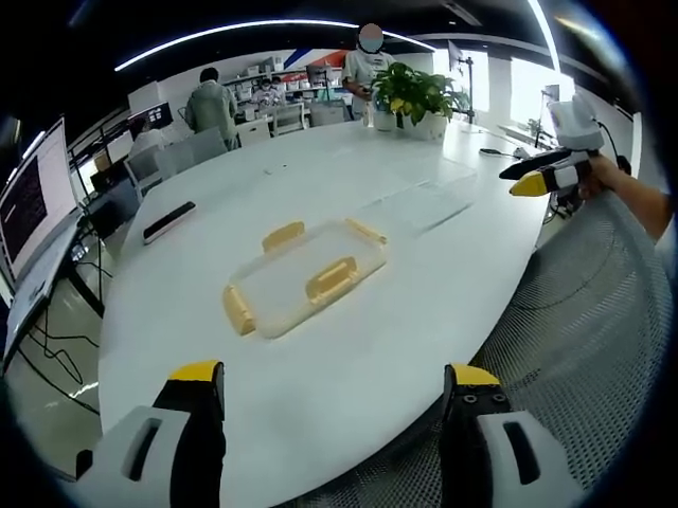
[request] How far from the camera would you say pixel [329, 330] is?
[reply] The camera is 20.1 centimetres from pixel [329, 330].
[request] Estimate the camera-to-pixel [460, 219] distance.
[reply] It's 31.9 centimetres away.
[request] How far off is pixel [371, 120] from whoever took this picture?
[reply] 96.5 centimetres from the camera.
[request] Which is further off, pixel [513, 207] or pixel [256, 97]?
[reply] Pixel [256, 97] is farther.
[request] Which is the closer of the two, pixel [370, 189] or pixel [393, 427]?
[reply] Pixel [393, 427], by the look of it.
